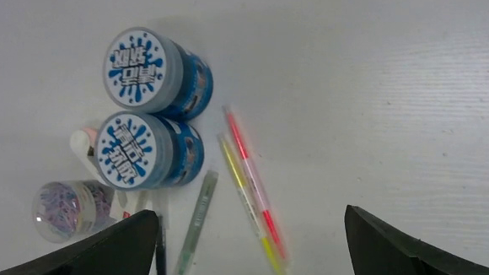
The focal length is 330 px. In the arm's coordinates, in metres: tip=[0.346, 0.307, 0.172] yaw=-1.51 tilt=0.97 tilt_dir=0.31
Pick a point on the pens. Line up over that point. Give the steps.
Pens: pixel (196, 225)
Spot straight below the gripper: (313, 202)
Gap right in the picture ≈ -0.110 m
Gap up in the picture ≈ -0.021 m
Picture right, in the arm's axes = (cos(yaw), sin(yaw)) = (cos(-1.51), sin(-1.51)) = (0.061, -0.998)
Picture up, in the arm's axes = (-sin(yaw), cos(yaw)) = (0.998, 0.061)
Move = gap right × picture right + gap up × picture up = -0.110 × (0.061, -0.998) + (-0.021) × (0.998, 0.061) = (-0.028, 0.108) m
New position = tip + move = (0.346, 0.307) + (-0.028, 0.108) = (0.318, 0.415) m
Distance to move = √((-0.028)² + 0.108²) = 0.112 m
Lined up before the move (within 0.02 m)? 0.112 ≥ 0.02, so no
